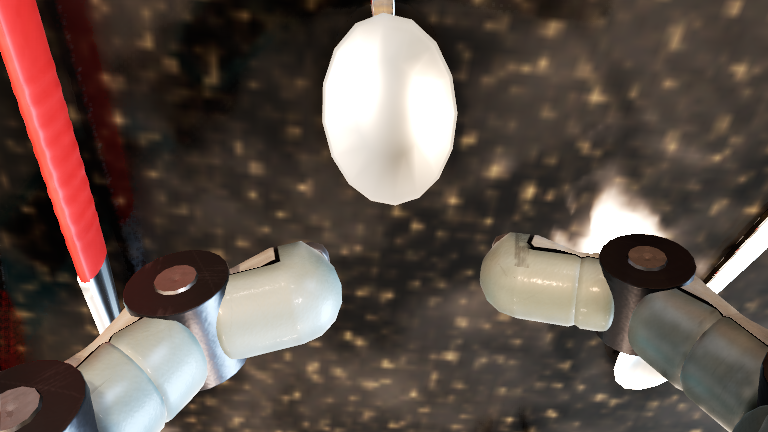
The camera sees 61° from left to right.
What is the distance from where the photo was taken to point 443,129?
0.192 meters

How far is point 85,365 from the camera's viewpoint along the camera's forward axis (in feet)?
0.287

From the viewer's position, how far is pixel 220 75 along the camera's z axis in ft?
0.618

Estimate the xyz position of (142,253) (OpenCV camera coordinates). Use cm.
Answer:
(-8.2, 1.3, 22.3)

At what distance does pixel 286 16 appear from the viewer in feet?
0.587

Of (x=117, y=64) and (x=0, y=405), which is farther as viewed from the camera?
(x=117, y=64)

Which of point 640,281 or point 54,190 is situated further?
point 54,190

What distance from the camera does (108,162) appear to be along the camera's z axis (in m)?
0.204

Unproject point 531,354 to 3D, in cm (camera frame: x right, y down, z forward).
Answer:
(5.7, 5.3, 25.3)

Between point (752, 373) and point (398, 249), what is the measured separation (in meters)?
0.150

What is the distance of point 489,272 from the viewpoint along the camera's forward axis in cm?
10.4

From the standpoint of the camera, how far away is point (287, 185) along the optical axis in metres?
0.209

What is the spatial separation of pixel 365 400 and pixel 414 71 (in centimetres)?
14.2

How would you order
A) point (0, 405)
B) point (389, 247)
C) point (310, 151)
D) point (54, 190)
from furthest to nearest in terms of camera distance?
point (389, 247)
point (310, 151)
point (54, 190)
point (0, 405)

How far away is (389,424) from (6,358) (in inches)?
5.99

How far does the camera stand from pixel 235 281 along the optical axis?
10.1 centimetres

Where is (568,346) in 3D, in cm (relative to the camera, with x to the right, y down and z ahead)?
(7.1, 5.0, 25.1)

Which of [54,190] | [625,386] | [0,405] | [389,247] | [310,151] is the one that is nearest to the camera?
[0,405]

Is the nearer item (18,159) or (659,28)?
(659,28)

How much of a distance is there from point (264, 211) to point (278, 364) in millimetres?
71

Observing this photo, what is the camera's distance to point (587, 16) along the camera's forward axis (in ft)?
0.591

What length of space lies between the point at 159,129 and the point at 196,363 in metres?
0.119
